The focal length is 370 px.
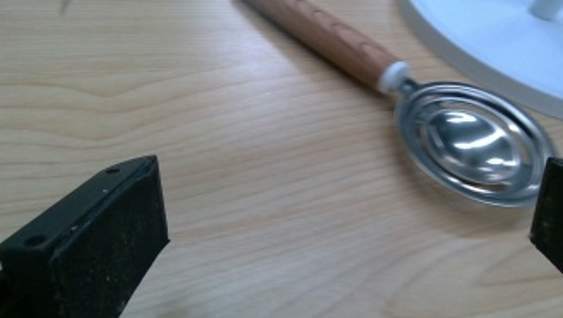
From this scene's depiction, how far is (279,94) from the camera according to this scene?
179mm

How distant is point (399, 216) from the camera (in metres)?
0.143

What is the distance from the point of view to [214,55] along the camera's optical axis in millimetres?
192

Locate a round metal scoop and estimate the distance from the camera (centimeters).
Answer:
(473, 141), 15.8 centimeters

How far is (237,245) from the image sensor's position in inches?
5.07

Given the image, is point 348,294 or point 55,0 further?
point 55,0

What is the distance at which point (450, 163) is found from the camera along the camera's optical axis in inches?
5.86

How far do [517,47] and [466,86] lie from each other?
0.075m

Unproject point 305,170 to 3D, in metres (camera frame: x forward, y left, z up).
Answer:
(0.152, -0.010, -0.005)

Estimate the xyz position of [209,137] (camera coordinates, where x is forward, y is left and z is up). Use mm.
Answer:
(158, 30, 9)

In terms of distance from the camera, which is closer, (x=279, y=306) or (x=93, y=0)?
(x=279, y=306)

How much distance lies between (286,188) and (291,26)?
0.101 m

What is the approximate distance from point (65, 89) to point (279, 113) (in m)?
0.092

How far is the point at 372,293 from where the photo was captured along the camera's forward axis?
0.122 m

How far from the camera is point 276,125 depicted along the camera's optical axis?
16.6 cm

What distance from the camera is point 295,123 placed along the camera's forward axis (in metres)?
0.168

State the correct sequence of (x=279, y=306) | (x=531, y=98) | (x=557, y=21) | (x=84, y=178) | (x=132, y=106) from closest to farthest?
1. (x=279, y=306)
2. (x=84, y=178)
3. (x=132, y=106)
4. (x=531, y=98)
5. (x=557, y=21)

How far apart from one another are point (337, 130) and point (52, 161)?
4.47 inches
